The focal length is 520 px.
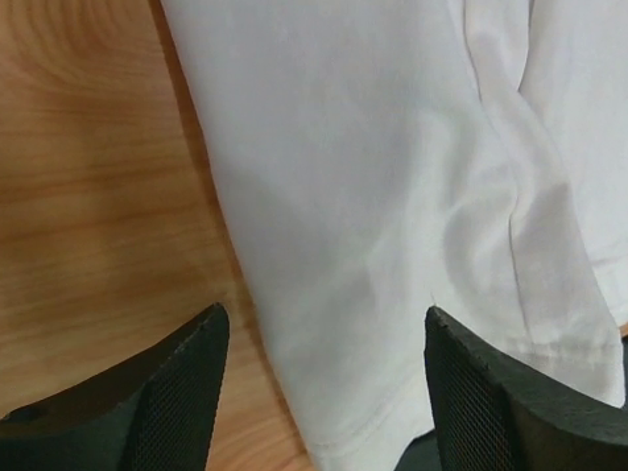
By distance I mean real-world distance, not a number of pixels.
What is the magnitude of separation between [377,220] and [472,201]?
3.5 cm

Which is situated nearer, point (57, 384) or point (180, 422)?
point (180, 422)

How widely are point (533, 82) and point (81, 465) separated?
163 mm

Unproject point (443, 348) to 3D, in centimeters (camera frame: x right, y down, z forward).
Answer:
(3.1, 2.7, 12.1)

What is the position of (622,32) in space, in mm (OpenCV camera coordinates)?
(109, -72, 179)

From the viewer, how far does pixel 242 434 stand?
169 mm

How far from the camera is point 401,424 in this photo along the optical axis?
0.183m

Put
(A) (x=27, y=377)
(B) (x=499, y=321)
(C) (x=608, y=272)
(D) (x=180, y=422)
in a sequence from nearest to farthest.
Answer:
(D) (x=180, y=422) → (A) (x=27, y=377) → (B) (x=499, y=321) → (C) (x=608, y=272)

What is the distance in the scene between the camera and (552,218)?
0.169 m

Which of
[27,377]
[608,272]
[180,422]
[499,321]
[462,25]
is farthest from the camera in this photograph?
[608,272]

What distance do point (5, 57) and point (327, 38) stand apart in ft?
0.245

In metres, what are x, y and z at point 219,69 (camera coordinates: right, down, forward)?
(-0.023, -0.040, 0.127)

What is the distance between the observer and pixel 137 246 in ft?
0.443

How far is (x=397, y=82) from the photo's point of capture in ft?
0.474

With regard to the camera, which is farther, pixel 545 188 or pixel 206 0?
pixel 545 188

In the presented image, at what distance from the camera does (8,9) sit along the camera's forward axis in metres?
0.109

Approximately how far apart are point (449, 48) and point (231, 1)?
0.208 ft

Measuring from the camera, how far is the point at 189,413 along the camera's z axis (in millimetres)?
108

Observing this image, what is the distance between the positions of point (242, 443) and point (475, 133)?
0.125 metres

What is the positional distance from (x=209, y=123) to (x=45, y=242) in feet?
0.160

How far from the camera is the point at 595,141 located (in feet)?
0.624

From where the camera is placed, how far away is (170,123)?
0.129 m

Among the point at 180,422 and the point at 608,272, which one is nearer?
the point at 180,422
